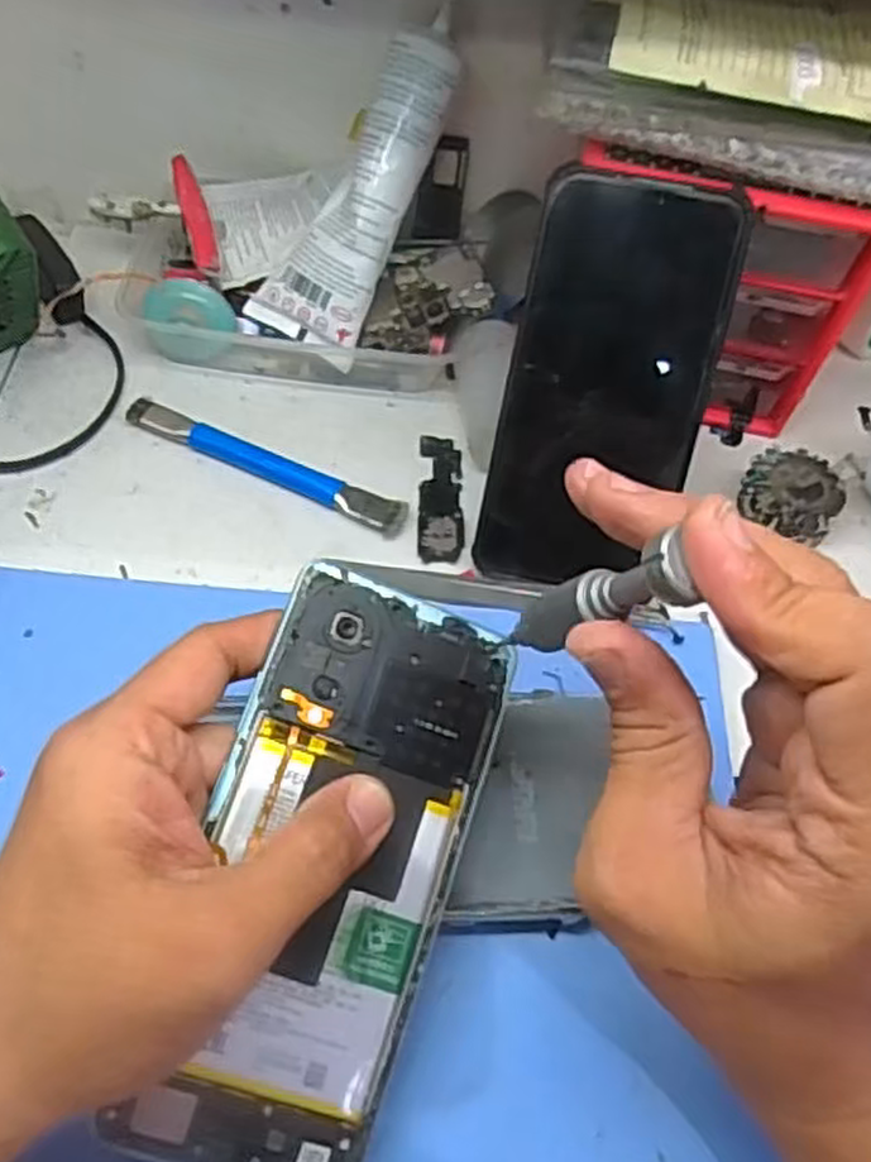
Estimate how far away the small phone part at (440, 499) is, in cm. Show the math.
Edge pixels: (440, 438), (440, 564)
True size across the view ≈ 5.6 cm
Size in pixels = 564 − 438 = 126 px
Focal length ≈ 940 px
Depth = focal length × true size / size in pixels = 940 × 5.6 / 126 = 41.8 cm
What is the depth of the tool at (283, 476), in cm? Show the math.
Edge pixels: (125, 412), (404, 524)
True size across the view ≈ 13.6 cm
Size in pixels = √((404 − 125)² + (524 − 412)²) = 301 px
Depth = focal length × true size / size in pixels = 940 × 13.6 / 301 = 42.5 cm
